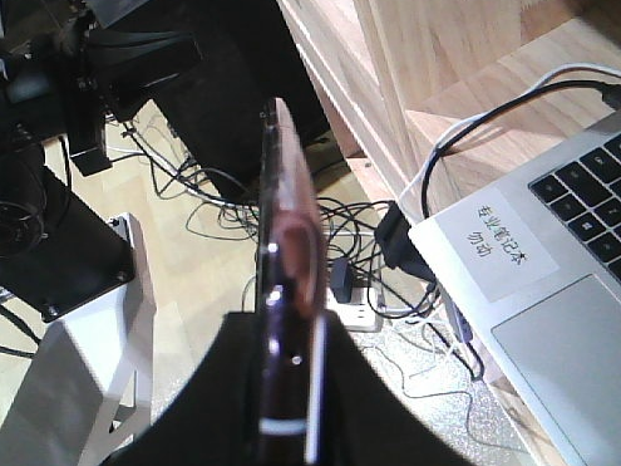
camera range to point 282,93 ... 144.6 centimetres
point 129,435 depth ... 41.8 centimetres
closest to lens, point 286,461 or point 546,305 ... point 286,461
